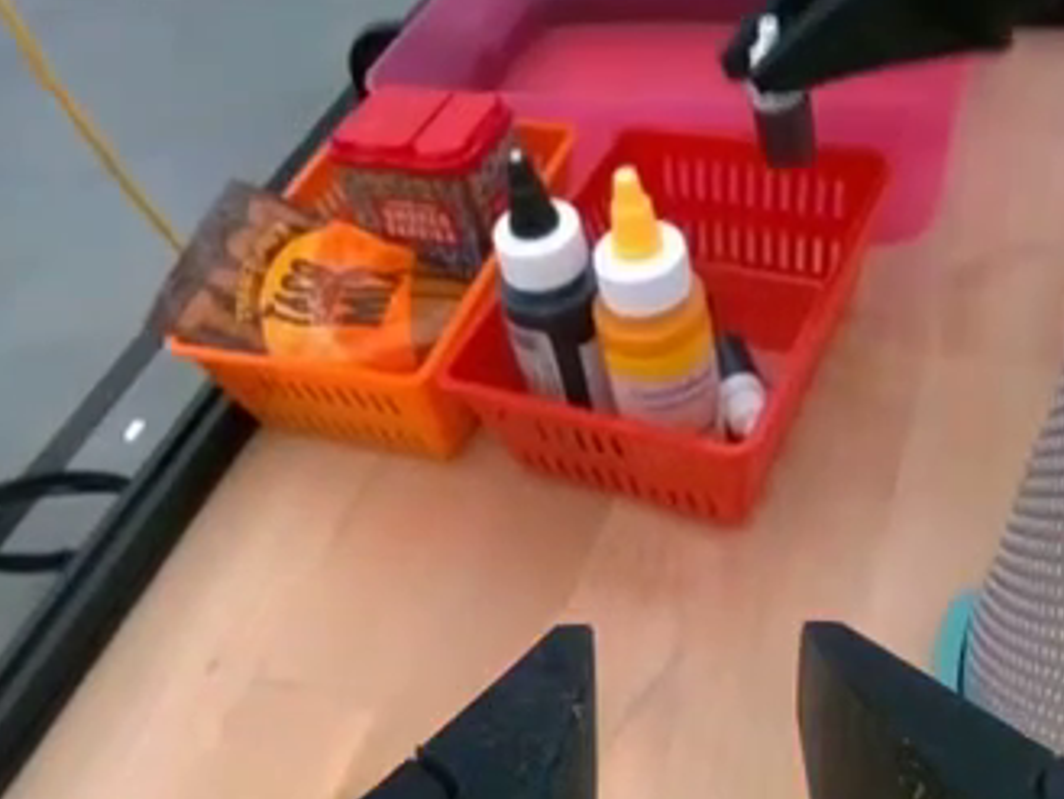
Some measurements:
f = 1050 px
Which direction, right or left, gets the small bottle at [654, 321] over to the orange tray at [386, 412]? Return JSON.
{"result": "left"}
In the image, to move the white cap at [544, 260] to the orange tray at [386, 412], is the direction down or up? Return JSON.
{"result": "down"}
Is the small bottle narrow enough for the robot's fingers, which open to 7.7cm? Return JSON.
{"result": true}
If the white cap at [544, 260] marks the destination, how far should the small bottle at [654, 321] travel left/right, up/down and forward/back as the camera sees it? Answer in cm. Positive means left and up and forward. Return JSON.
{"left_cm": 3.2, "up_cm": 1.9, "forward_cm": 0.7}
